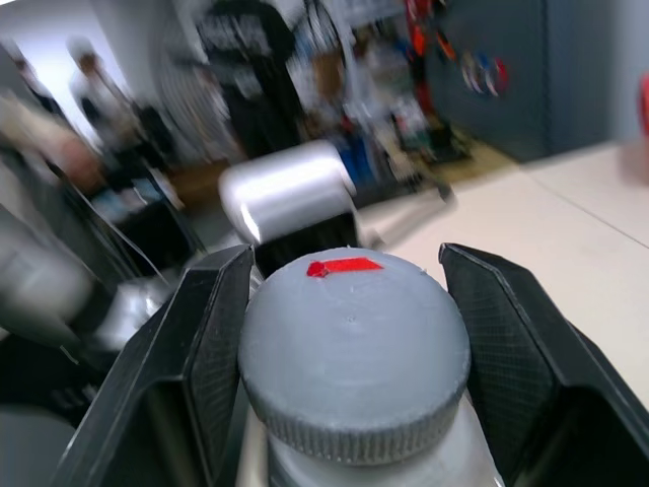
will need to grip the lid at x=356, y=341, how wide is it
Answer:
~4.3 cm
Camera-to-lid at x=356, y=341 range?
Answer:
~7.5 cm
